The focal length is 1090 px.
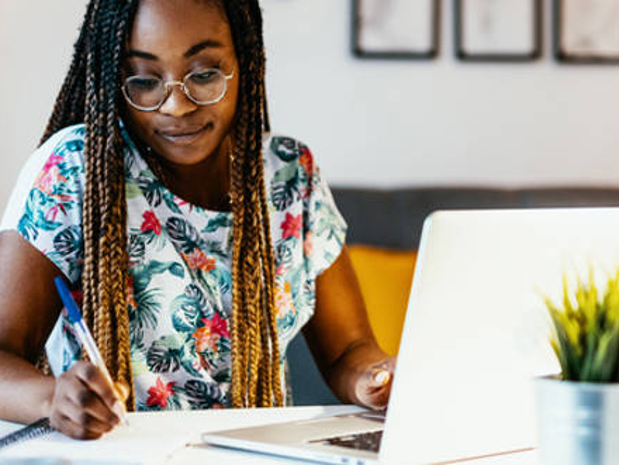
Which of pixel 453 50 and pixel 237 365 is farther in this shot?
pixel 453 50

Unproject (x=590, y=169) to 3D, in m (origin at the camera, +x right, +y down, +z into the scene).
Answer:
(0.74, -0.17, 2.86)

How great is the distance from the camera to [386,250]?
8.07ft

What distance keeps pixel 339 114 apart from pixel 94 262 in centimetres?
155

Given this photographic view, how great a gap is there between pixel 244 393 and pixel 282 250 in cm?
20

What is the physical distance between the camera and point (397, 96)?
2.77 metres

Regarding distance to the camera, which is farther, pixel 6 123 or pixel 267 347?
pixel 6 123

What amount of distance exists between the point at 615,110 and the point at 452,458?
6.76ft

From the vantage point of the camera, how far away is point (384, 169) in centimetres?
278

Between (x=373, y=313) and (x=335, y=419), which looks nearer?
(x=335, y=419)

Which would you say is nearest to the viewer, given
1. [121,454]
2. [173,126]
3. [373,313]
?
[121,454]

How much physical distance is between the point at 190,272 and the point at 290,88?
1.44 meters

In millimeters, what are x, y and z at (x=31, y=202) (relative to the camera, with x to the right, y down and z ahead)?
(-320, -35, 1265)

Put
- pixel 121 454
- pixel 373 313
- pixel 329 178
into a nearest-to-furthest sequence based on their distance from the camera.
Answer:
pixel 121 454, pixel 373 313, pixel 329 178

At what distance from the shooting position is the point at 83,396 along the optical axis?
0.99 meters

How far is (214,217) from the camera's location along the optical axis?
4.57 ft

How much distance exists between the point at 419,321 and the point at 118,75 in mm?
596

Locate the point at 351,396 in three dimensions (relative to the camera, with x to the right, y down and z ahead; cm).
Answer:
(5, 19, 128)

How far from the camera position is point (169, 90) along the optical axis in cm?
129

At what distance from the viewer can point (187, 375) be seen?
1352 millimetres

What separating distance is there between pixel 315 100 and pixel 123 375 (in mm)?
1566

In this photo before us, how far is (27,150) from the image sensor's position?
106 inches

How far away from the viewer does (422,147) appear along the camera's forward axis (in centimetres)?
279
